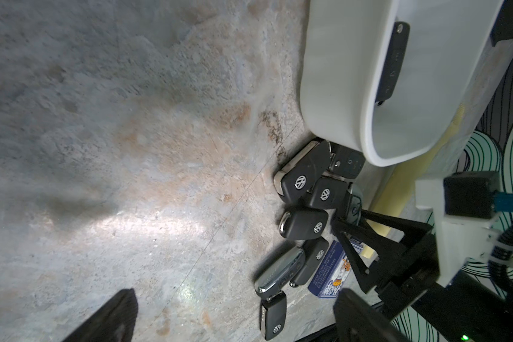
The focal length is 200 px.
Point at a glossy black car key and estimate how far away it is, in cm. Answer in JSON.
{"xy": [329, 189], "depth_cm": 21.2}
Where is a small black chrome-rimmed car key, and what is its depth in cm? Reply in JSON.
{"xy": [315, 248], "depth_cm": 24.2}
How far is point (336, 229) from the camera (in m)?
0.262
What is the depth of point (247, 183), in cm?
17.2
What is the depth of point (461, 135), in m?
0.471
